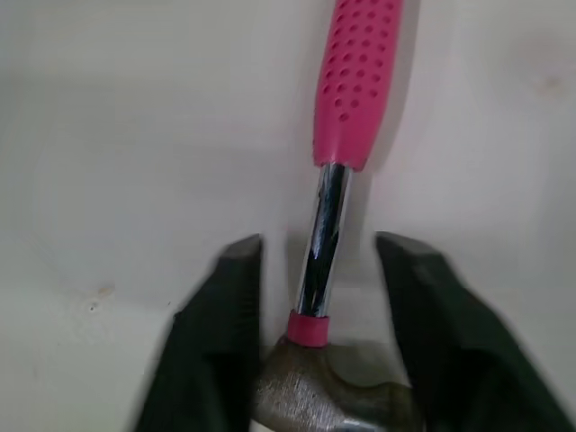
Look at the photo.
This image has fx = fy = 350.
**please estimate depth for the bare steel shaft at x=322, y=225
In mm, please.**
It's 102 millimeters away.

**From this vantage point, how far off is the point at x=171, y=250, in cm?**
11.6 centimeters or so.

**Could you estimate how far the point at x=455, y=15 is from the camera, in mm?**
114 millimeters, roughly.

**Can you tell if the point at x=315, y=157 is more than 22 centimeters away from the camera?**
No

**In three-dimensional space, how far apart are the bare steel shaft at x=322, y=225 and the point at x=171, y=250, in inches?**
Looks like 2.0 inches.

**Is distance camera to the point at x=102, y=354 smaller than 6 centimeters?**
No

